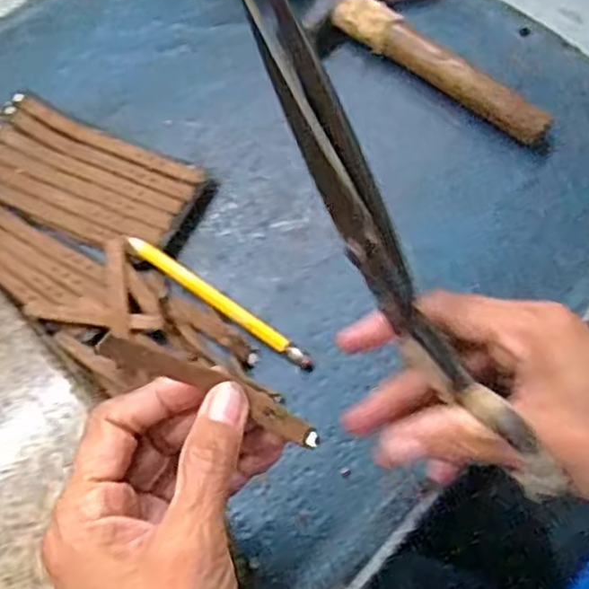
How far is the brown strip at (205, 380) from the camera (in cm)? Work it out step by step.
Endpoints: (101, 338), (317, 434)
Actual span ≈ 8.8 cm
Apparent span = √((317 − 101)² + (434 − 338)²) = 236 px
Focal length ≈ 700 px
Depth = focal length × actual span / apparent span = 700 × 8.8 / 236 = 26.1 cm
